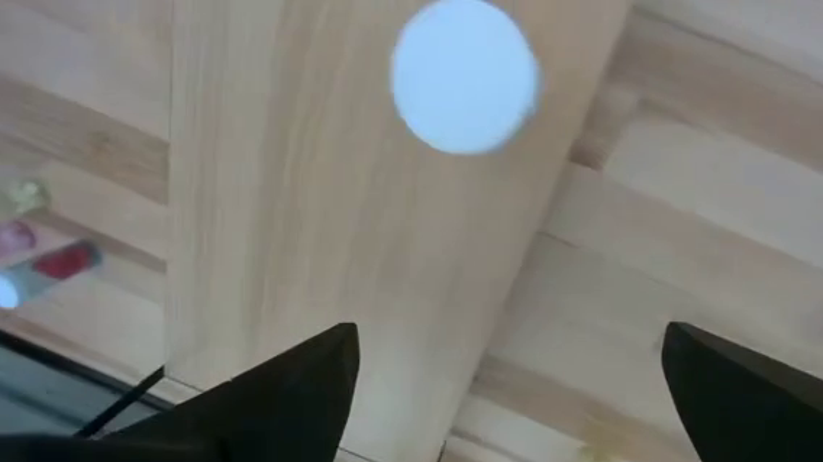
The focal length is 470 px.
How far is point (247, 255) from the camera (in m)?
0.265
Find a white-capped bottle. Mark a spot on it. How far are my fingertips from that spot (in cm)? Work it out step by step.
Where the fingertips would meet: pixel (512, 342), depth ≈ 10.9 cm
White-capped bottle: pixel (464, 76), depth ≈ 14.4 cm
Forward = object depth - fingertip depth = 14.4 - 10.9 = 3.5 cm
Right of the fingertips ≈ -1.1 cm
Down from the fingertips ≈ -7.6 cm
Straight-line distance = √(forward² + right² + down²) = √(3.5² + (-1.1)² + (-7.6)²) = 8.4 cm
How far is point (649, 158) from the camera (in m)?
0.246
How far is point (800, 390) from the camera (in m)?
0.070
